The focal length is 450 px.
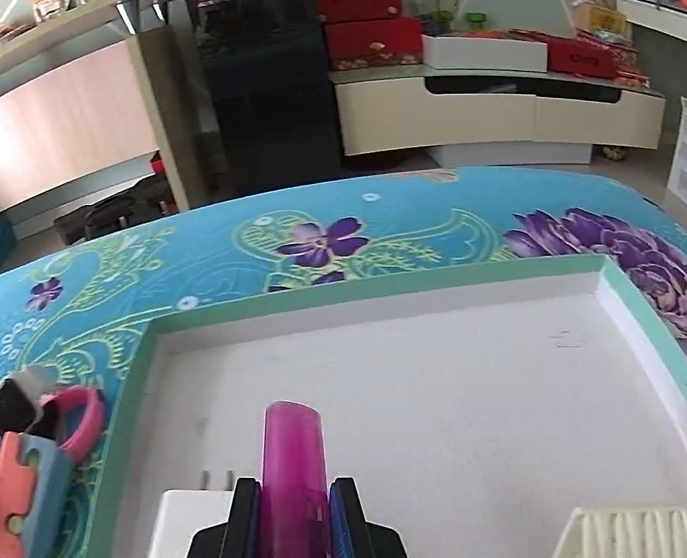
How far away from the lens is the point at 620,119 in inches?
52.71

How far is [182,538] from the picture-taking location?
0.446ft

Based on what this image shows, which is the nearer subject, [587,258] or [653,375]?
[653,375]

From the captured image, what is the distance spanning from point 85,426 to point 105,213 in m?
0.91

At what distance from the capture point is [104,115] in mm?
1184

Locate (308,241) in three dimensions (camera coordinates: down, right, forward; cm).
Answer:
(-2.8, -2.6, 33.3)

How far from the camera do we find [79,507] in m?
0.17

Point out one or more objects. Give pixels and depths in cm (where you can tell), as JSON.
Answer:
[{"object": "white tray", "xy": [675, 380]}, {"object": "purple lighter", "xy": [296, 517], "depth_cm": 9.5}]

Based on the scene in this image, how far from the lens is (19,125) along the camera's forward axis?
109.9 centimetres

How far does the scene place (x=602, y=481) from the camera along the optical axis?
0.16m

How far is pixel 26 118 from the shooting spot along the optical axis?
1.09 meters

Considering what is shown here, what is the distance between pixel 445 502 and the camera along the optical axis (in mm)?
166

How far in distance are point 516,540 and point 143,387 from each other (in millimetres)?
201

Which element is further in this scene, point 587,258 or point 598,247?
point 598,247

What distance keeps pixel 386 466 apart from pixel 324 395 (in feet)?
0.17

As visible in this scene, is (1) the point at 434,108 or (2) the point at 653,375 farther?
(1) the point at 434,108

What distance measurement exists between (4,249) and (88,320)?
1583 mm

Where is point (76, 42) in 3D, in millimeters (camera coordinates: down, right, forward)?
(-888, -862, 1182)
